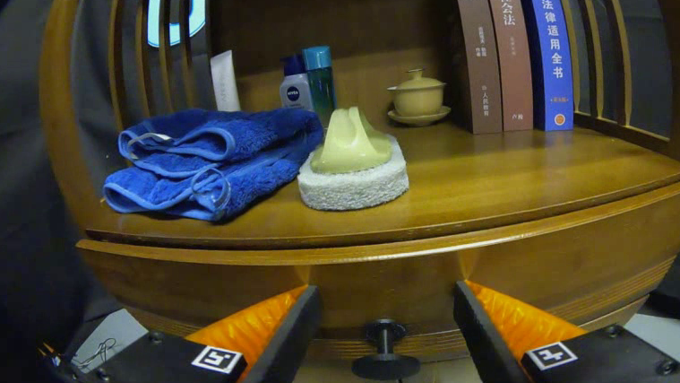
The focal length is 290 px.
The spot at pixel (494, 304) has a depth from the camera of 10.5 cm.
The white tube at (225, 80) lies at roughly 38.4 cm from the camera.
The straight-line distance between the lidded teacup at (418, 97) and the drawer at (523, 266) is 28.9 cm.
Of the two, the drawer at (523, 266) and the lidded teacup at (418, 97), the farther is the lidded teacup.
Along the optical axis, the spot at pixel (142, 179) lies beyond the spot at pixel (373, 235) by 6.3 cm.
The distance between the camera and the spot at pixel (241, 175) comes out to 19.9 cm.
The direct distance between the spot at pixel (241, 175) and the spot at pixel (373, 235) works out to 10.8 cm.
